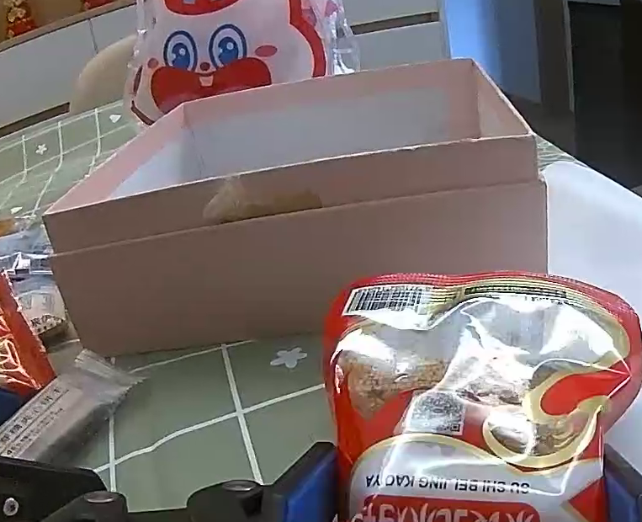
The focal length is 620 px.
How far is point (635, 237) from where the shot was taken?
0.835 ft

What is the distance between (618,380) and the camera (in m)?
0.112

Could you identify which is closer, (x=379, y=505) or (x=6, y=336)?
(x=379, y=505)

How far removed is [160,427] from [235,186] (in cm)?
8.9

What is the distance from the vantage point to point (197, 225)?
0.234 metres

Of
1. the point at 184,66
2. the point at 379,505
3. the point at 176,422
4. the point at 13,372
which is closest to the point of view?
the point at 379,505

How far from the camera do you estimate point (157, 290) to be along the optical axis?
0.246 metres

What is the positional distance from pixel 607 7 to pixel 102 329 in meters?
2.241

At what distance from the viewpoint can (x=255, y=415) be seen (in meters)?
0.205

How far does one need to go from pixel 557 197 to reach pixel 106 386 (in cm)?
23.4

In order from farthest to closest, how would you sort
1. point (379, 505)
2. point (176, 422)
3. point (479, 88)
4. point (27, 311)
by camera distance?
point (479, 88) → point (27, 311) → point (176, 422) → point (379, 505)

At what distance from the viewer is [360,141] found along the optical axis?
1.330ft

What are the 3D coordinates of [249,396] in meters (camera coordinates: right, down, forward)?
(-0.026, 0.047, 0.215)

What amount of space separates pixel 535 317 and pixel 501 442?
3.2 centimetres

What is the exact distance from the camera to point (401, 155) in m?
0.214

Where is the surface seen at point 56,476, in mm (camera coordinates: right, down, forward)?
(-83, 62, 171)

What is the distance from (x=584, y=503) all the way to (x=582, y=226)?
0.204 m

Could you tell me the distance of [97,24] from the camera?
1.346 meters

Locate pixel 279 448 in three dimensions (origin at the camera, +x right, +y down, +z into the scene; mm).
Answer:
(-14, 57, 189)

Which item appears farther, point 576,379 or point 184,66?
point 184,66

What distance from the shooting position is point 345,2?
1434 mm

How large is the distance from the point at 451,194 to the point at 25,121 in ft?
4.722

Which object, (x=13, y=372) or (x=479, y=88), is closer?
(x=13, y=372)
